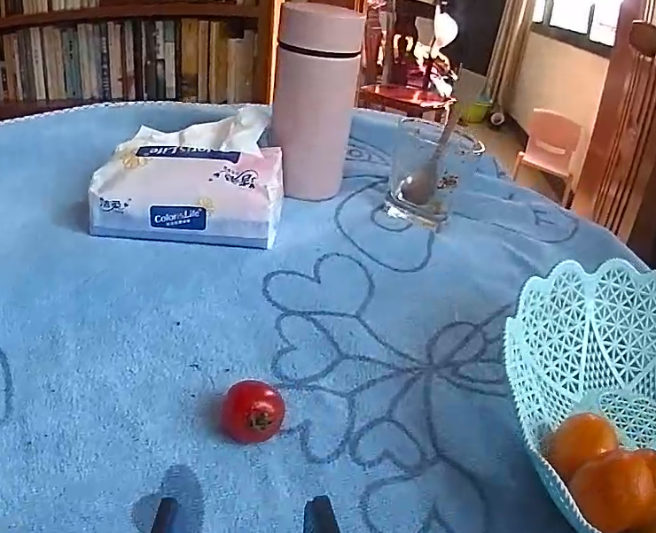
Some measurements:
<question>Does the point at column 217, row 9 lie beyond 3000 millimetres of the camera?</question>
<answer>no</answer>
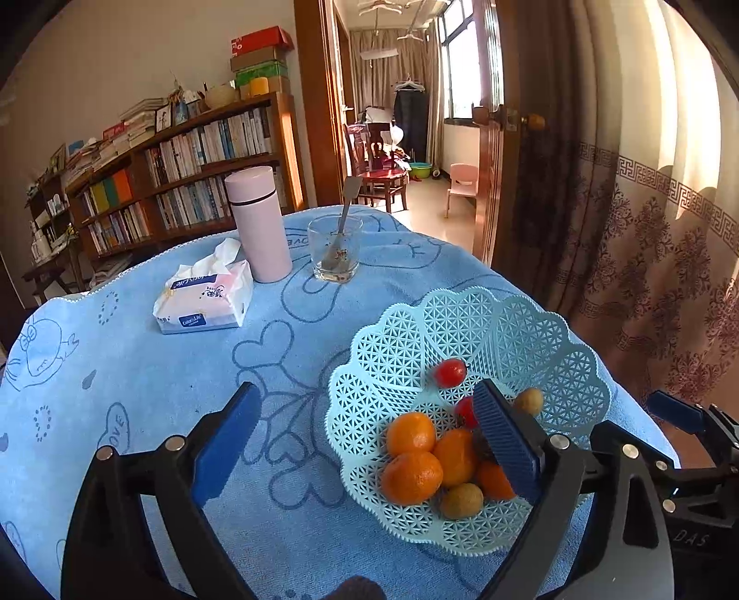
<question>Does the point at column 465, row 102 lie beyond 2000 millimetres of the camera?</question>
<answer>yes</answer>
